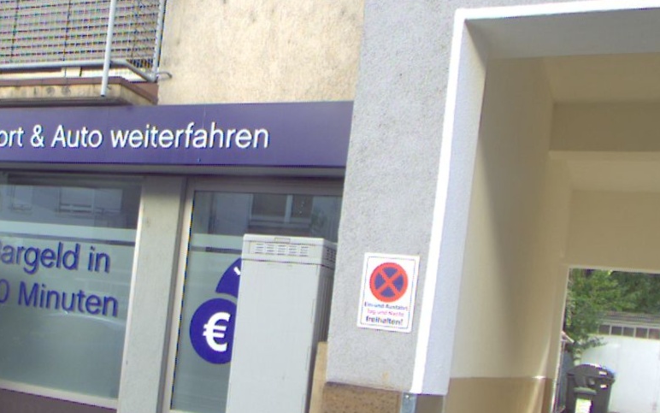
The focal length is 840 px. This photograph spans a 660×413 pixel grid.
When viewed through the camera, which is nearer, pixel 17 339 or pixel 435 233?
pixel 435 233

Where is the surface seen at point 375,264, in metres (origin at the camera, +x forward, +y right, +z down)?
(4.82, 0.24, 0.31)

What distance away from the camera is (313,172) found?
625 cm

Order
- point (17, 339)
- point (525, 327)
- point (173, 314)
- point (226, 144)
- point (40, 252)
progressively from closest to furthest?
point (226, 144) < point (173, 314) < point (40, 252) < point (17, 339) < point (525, 327)

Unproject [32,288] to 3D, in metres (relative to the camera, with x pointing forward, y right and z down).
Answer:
(7.73, -2.83, 0.72)

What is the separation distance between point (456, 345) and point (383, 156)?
113 cm

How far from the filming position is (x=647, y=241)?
14.3 meters

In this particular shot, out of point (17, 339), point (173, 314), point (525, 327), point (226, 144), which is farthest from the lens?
point (525, 327)

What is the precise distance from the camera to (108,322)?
6944 millimetres

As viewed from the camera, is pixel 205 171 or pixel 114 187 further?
pixel 114 187

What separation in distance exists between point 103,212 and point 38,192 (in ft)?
3.97

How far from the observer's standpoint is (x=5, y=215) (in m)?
7.98

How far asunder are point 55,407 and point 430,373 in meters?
3.75

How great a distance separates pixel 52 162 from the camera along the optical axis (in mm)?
6693

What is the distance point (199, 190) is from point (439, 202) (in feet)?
8.70

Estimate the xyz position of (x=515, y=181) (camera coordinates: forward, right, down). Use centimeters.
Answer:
(746, 147, -16)

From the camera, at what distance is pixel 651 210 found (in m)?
14.4

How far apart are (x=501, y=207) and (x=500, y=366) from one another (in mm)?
1571

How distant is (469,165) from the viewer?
5.01m

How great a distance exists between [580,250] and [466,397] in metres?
9.15

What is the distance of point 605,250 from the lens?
14428mm

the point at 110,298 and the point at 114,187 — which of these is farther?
the point at 114,187

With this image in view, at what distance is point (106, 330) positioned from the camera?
22.8 feet
